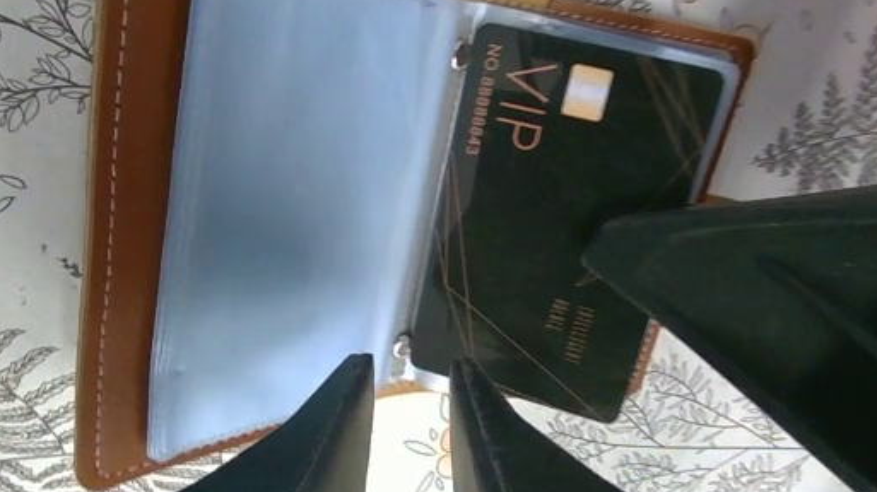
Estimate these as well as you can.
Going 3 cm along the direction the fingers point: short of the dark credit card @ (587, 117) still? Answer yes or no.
yes
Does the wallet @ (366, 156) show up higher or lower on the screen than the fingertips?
higher
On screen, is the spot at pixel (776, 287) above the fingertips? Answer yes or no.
yes
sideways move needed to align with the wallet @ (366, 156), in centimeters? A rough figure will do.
left 1
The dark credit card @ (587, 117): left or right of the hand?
right
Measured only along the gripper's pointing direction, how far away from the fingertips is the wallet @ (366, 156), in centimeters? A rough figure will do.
4
